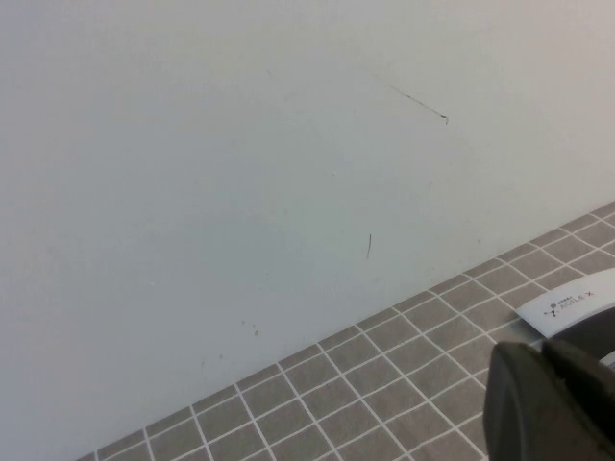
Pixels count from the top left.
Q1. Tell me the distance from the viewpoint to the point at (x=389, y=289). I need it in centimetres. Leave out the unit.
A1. 68.7

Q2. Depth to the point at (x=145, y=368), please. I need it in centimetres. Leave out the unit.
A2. 59.4

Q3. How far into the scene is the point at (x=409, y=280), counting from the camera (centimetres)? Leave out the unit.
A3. 69.5

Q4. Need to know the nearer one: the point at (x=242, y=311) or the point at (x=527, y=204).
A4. point at (x=242, y=311)

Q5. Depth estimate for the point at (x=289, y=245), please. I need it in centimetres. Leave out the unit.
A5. 60.6

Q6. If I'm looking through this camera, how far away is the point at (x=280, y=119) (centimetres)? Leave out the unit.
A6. 54.3

